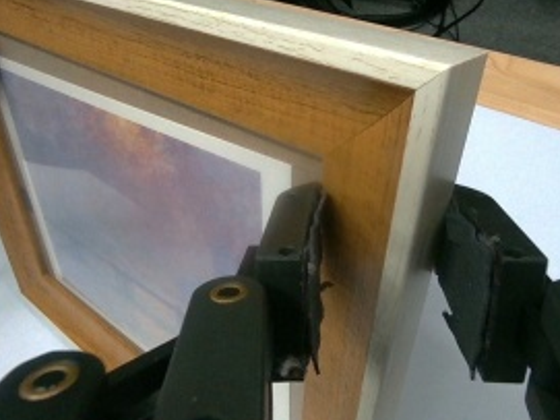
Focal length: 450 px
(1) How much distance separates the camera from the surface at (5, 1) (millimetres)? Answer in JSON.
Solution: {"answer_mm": 186}
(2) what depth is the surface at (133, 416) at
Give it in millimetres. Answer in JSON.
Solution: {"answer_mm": 67}
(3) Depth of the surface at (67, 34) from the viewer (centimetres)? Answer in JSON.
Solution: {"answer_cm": 16.1}
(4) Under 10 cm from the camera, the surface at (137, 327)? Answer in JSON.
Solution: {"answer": false}
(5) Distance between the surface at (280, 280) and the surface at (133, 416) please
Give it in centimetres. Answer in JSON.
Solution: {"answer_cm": 2.8}
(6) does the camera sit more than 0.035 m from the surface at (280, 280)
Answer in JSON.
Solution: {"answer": true}
